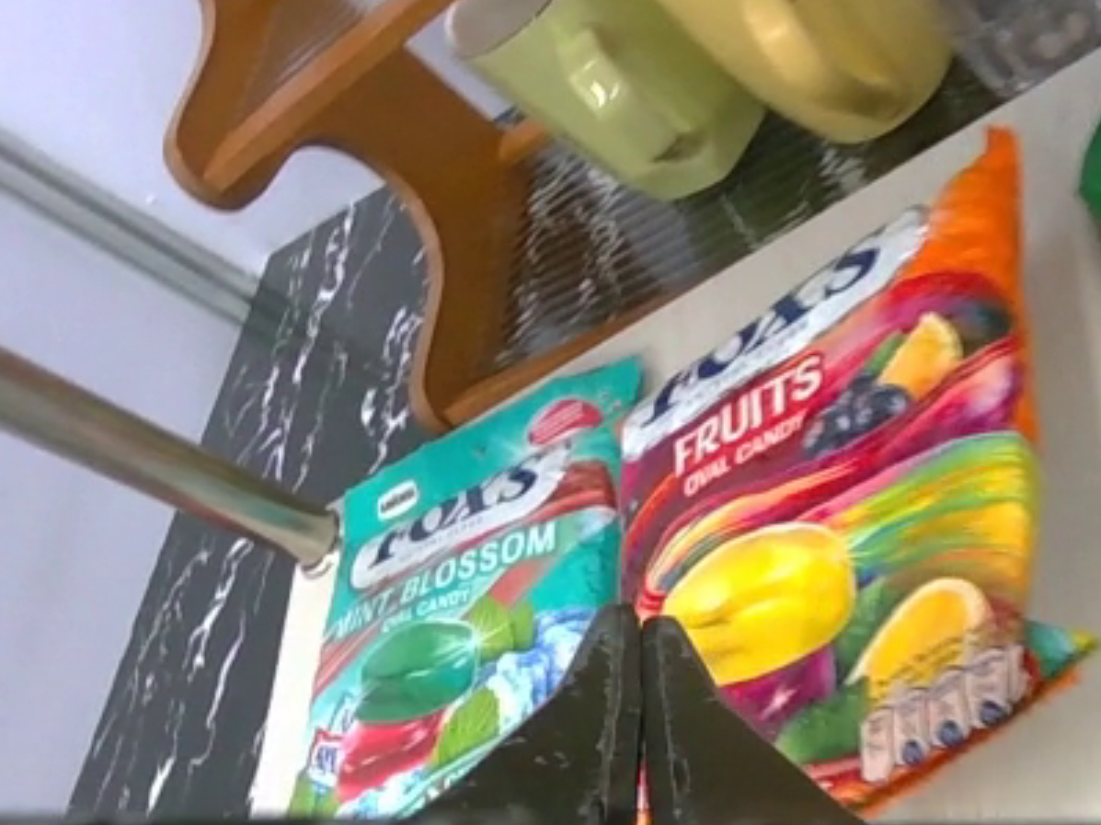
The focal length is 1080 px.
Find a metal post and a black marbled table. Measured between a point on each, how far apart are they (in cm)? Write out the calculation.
Metal post: pixel (40, 418), depth ≈ 35.0 cm
Black marbled table: pixel (326, 351), depth ≈ 67.3 cm
Offset in the image plane ≈ 6.6 cm
Depth offset = 67.3 − 35.0 = 32.3 cm
Total distance = √(offset in the image plane² + depth offset²) = √(6.6² + 32.3²) = 33.0 cm
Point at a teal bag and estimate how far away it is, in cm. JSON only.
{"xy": [453, 658], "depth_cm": 30.0}
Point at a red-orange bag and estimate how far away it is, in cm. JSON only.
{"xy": [851, 520], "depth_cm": 20.1}
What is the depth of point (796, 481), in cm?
21.6
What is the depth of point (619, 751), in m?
0.10
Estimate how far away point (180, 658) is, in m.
0.63
